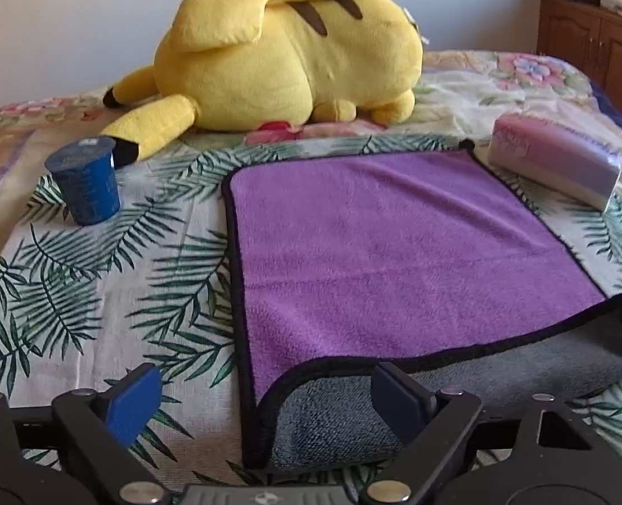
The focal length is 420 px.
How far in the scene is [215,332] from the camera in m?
0.250

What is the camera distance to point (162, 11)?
4.152 feet

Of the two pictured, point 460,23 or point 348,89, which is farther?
point 460,23

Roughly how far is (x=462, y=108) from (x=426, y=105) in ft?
0.214

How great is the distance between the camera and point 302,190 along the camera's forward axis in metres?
0.382

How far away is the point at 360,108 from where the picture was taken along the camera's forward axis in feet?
1.955

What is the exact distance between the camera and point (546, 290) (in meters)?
0.283

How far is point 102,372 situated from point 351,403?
0.152m

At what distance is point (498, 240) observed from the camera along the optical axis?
327mm

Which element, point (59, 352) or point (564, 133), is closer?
point (59, 352)

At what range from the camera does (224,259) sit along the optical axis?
1.019 feet

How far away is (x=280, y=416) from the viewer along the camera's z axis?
0.561ft

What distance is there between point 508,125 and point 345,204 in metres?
0.220

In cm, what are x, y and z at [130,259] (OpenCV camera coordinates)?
(-14.2, 0.4, 30.9)

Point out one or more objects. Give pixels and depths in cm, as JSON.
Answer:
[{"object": "blue cup", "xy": [88, 179], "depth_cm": 32.1}, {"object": "grey underside", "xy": [475, 372], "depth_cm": 21.3}, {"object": "yellow plush toy", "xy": [293, 53], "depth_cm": 51.3}, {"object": "purple towel", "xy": [388, 244], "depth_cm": 32.0}]

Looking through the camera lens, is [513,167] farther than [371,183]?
Yes

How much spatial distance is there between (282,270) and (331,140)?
242 mm

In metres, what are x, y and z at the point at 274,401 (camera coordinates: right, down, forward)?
(-0.015, 0.064, 0.172)
